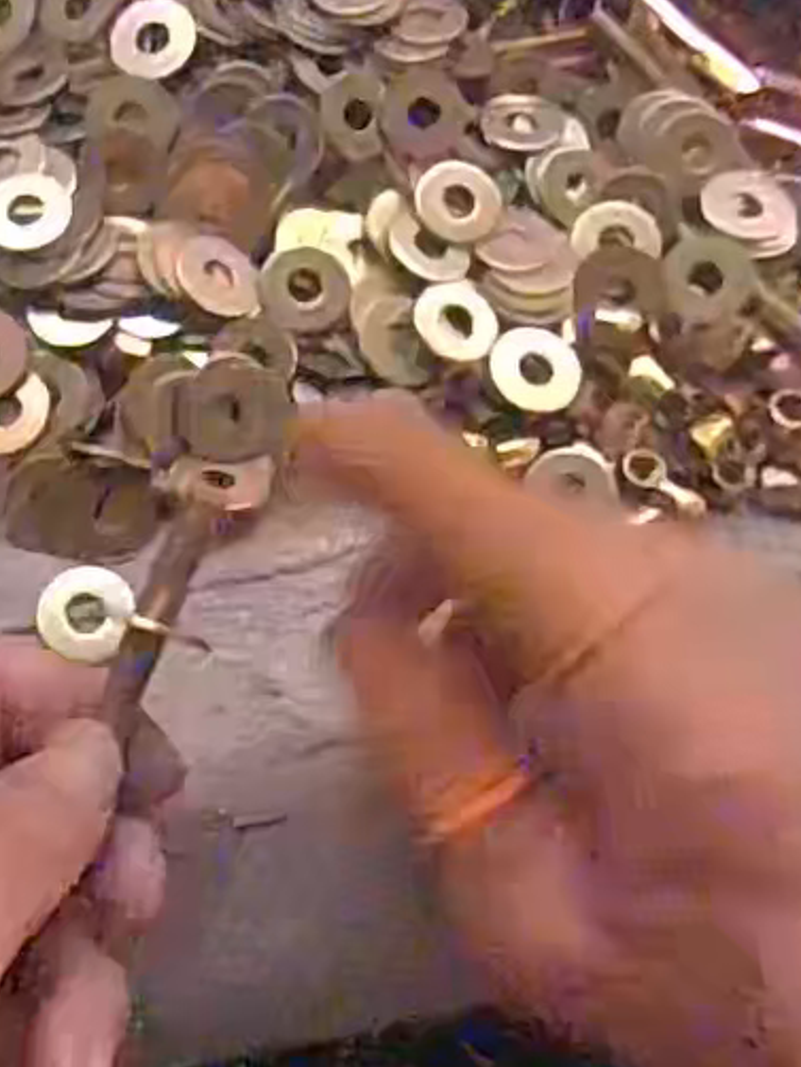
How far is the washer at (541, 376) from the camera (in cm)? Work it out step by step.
Endpoints: (488, 371), (583, 371)
Actual size ≈ 2.2 cm
Size in the image = 583 - 488 = 95 px
Focal length ≈ 1270 px
Distance from the camera = focal length · actual size / size in the image = 1270 · 2.2 / 95 = 29.4 cm
